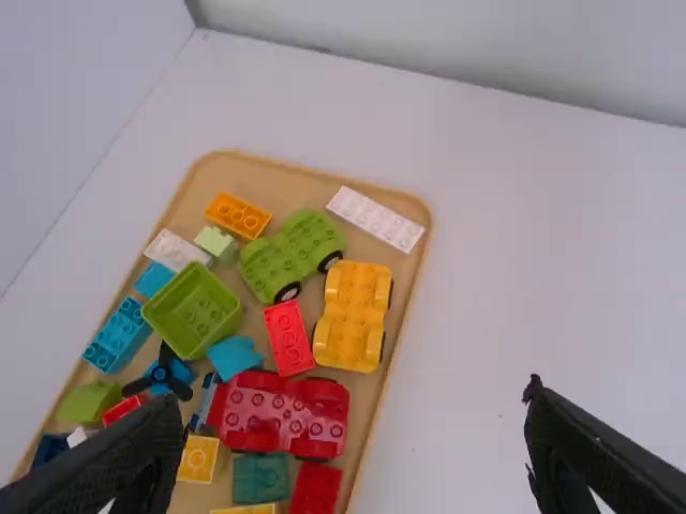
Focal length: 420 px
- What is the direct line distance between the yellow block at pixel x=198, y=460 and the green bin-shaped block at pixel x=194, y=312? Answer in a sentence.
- It comes to 0.120 m.
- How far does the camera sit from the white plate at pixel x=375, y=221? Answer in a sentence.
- The depth is 0.407 m.
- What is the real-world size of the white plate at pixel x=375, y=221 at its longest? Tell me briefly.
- Roughly 0.095 m at its longest.
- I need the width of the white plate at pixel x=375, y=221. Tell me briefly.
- About 0.032 m.
